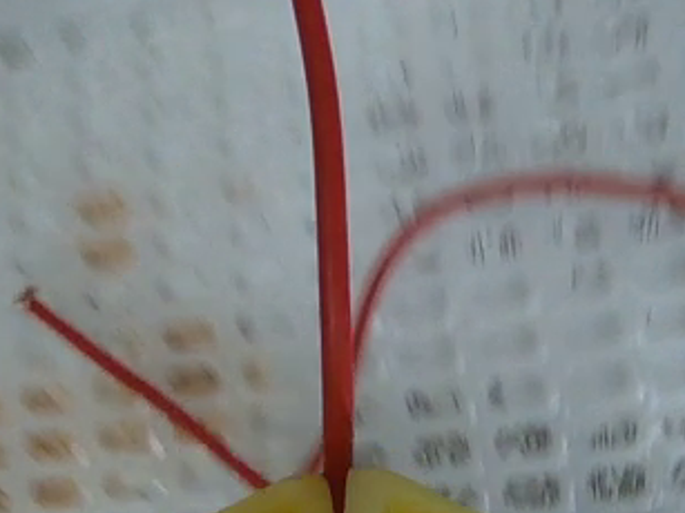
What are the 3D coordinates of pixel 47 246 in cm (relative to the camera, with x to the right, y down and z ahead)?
(-6.2, -0.2, 18.3)

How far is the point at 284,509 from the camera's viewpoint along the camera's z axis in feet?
0.276

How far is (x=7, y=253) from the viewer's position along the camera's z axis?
0.184 meters

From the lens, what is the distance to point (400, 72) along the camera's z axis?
17.4cm

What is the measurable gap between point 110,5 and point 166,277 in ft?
0.192

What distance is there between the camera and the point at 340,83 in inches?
6.91

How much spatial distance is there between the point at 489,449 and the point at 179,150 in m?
0.086

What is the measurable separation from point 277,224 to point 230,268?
0.013 meters

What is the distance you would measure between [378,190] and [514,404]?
0.049 m

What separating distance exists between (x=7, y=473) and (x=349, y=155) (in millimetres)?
96

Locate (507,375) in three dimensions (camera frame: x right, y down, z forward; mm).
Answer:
(31, 22, 167)

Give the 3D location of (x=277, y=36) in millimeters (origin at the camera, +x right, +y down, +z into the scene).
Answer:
(-13, -46, 178)

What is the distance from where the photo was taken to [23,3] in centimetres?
17.8

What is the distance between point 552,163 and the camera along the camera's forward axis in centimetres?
16.9

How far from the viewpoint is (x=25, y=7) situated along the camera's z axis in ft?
0.586

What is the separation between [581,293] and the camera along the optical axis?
0.166m

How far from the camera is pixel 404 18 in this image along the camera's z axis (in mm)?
175
